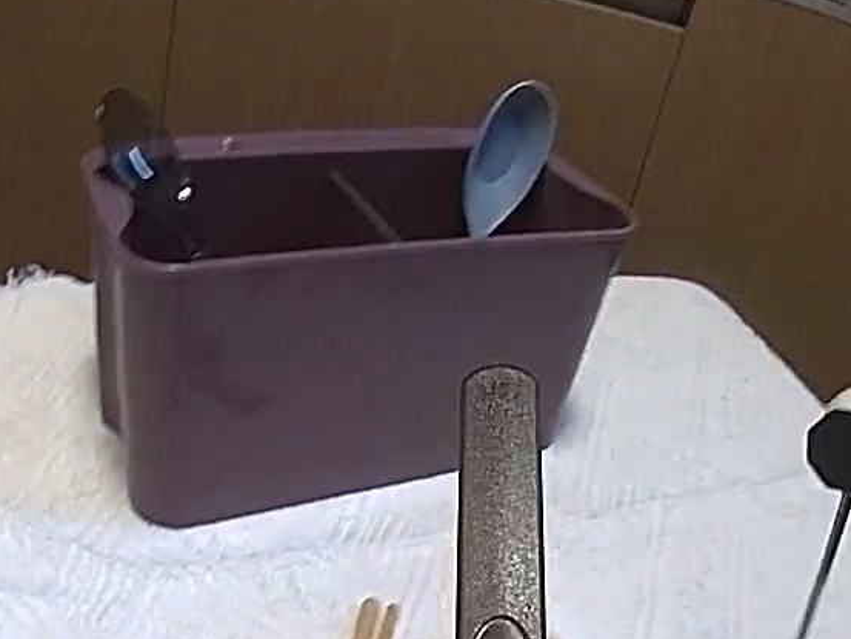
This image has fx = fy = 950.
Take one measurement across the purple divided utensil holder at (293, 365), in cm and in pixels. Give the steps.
Physical size ≈ 13.6 cm
Edges: (352, 131), (379, 486)
Apparent size = sqrt((379 - 352)^2 + (486 - 131)^2) = 356 px
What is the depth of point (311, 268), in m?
0.28
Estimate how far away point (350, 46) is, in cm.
77.0
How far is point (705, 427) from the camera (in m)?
0.44
